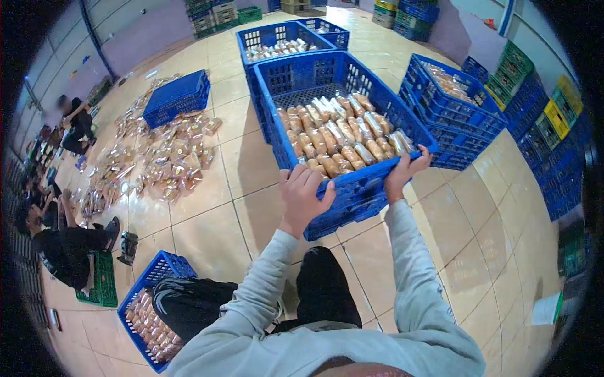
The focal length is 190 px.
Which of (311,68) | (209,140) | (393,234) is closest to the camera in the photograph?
(393,234)

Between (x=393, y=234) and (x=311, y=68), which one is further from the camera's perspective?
(x=311, y=68)

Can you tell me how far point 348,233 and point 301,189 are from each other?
585 mm

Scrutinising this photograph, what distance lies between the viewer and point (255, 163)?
3.376 feet

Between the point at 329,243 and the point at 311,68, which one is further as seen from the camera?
the point at 329,243

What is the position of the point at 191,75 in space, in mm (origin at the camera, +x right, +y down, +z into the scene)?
(-921, -949, 1211)

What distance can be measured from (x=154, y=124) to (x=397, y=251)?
1.782 meters

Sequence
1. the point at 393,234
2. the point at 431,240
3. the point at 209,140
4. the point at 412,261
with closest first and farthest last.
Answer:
the point at 412,261, the point at 393,234, the point at 431,240, the point at 209,140

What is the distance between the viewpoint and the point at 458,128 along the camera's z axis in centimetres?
72.0

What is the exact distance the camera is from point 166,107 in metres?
1.175

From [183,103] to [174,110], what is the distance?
10.1 cm

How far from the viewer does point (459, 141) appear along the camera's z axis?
2.751 feet

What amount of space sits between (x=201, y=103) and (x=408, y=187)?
1530 millimetres

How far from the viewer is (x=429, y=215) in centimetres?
88.4

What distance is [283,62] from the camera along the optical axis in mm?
624

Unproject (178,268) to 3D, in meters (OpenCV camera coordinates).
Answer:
(-0.555, 0.357, 0.687)

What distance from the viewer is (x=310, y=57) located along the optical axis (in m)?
0.644

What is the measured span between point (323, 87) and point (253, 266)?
0.781 m

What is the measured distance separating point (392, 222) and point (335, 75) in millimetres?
686

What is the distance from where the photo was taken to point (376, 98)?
0.610m

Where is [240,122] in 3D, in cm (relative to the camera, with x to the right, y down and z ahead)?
(-40.8, -44.4, 118.6)

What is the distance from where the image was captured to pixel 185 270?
726 millimetres
